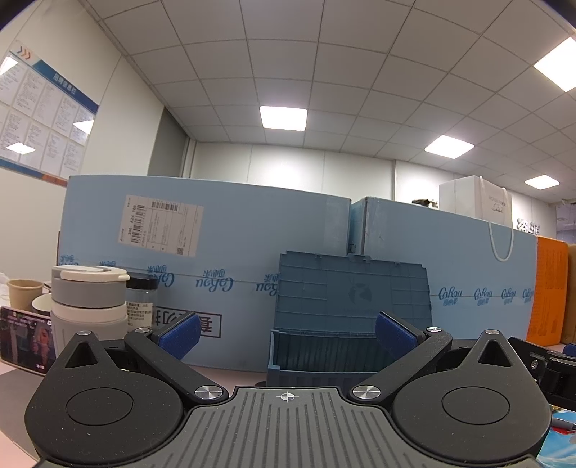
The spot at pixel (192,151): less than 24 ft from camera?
yes
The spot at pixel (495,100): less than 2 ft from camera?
no
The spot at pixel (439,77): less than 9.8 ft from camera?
yes
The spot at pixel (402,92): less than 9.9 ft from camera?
yes
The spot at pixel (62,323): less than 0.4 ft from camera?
no
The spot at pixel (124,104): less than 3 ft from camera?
no
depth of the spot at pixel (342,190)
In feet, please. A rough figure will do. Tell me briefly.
Approximately 13 ft.
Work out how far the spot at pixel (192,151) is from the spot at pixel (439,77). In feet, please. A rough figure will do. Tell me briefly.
Approximately 12 ft.
